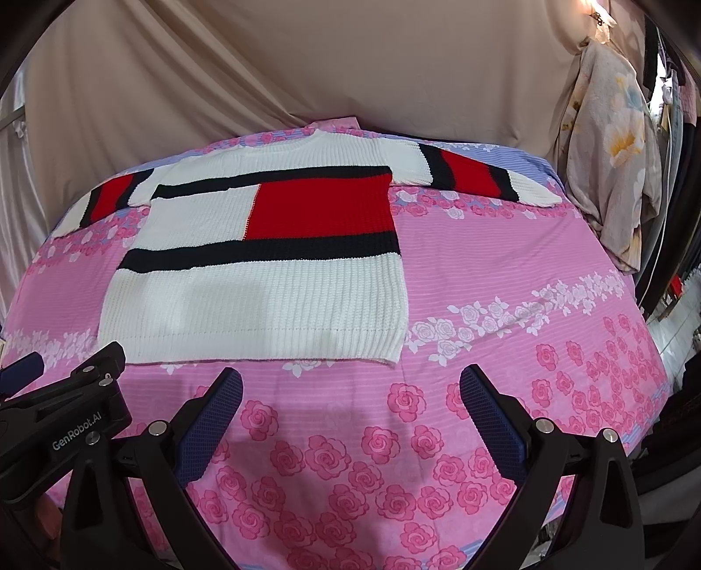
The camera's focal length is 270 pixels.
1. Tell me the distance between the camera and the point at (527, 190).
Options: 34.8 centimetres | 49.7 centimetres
49.7 centimetres
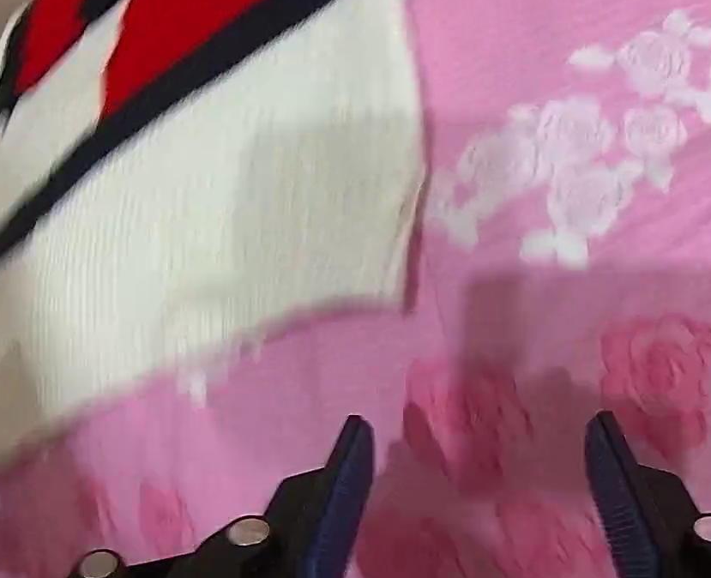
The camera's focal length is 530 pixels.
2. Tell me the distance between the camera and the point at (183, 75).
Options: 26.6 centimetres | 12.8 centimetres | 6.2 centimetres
26.6 centimetres
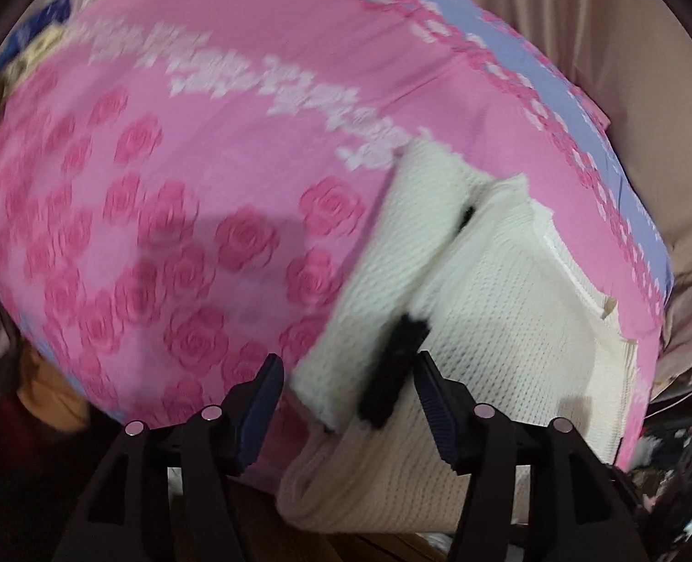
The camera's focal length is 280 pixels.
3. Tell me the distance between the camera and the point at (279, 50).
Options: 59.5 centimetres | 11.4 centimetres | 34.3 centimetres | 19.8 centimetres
19.8 centimetres
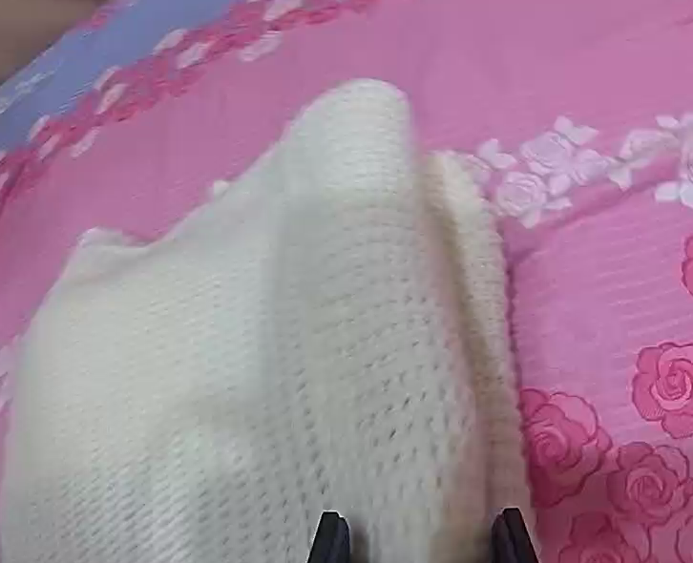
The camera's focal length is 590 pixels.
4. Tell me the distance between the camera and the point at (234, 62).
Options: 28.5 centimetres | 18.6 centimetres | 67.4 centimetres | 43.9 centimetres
43.9 centimetres
